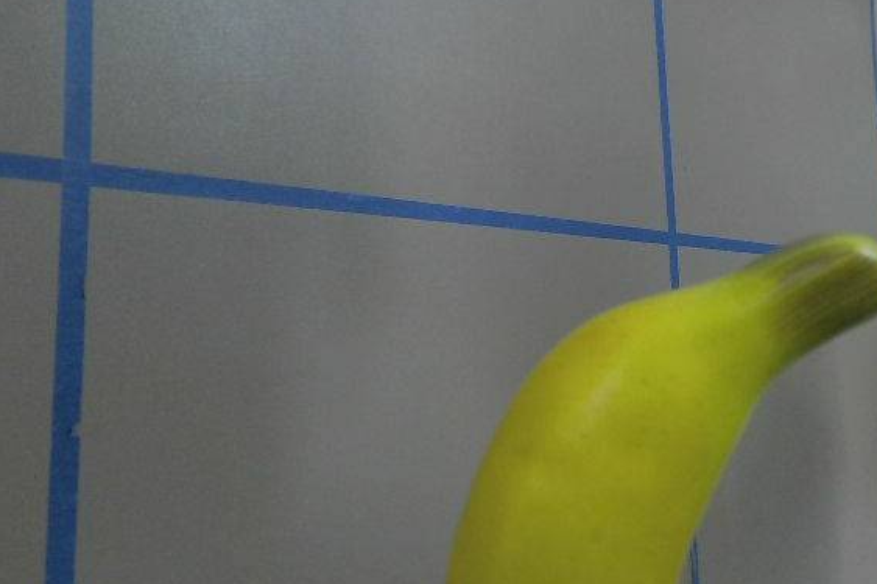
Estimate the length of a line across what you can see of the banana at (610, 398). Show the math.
Real span ≈ 3.6 cm
Edges: (548, 355), (718, 475)
Span in pixels = √((718 - 548)² + (475 - 355)²) = 208 px
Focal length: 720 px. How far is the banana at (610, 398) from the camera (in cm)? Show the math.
Depth = focal length × real span / span in pixels = 720 × 3.6 / 208 = 12.5 cm
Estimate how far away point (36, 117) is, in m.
0.286
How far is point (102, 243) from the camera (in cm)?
29.6
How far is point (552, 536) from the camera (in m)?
0.115
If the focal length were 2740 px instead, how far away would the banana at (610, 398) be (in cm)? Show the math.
Depth = focal length × real span / span in pixels = 2740 × 3.6 / 208 = 47.4 cm
